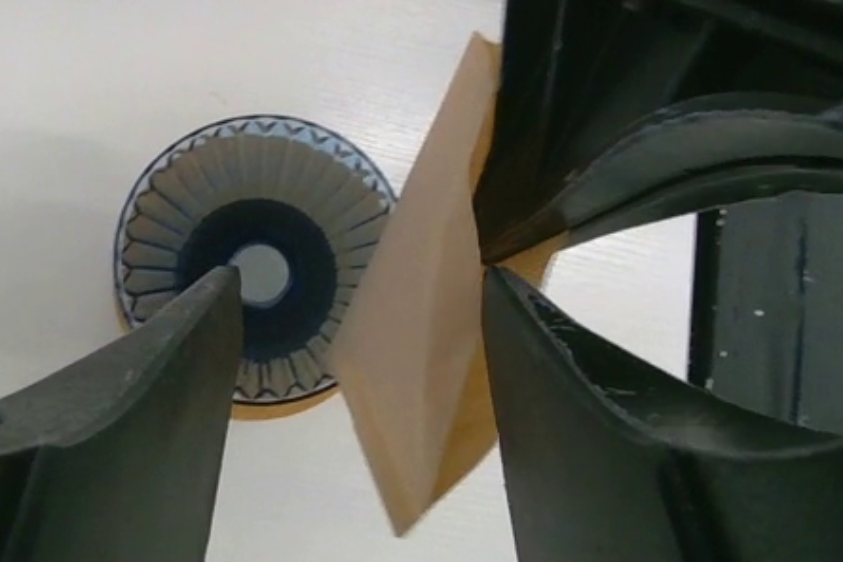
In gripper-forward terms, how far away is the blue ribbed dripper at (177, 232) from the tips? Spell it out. Eight centimetres
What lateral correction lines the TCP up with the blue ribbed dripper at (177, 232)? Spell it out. Seven centimetres to the left
